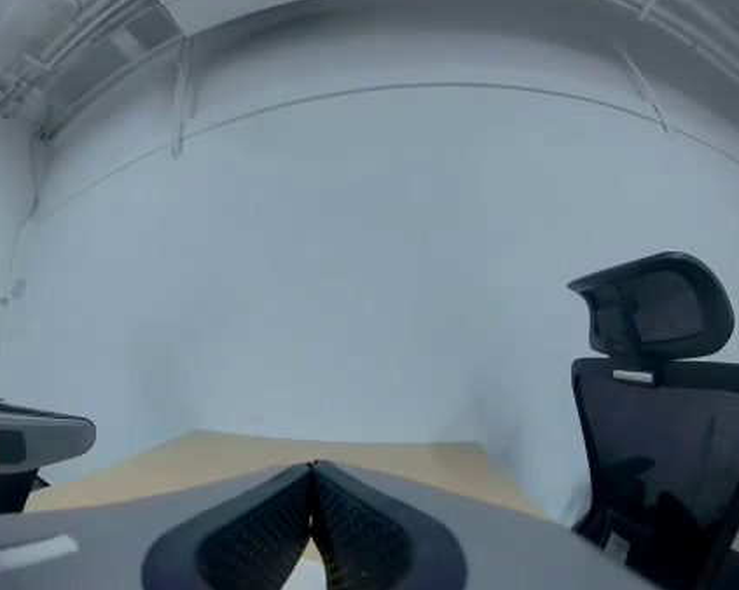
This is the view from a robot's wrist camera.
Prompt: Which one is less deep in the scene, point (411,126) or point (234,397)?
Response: point (234,397)

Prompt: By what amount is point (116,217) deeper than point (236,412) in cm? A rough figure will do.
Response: 27

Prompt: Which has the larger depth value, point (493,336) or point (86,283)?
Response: point (86,283)

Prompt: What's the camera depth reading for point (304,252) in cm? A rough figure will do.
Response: 91

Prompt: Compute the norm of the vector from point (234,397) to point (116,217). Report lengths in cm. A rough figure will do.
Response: 126

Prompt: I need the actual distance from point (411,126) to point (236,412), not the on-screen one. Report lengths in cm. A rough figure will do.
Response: 130

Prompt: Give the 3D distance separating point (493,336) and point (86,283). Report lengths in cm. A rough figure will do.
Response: 195

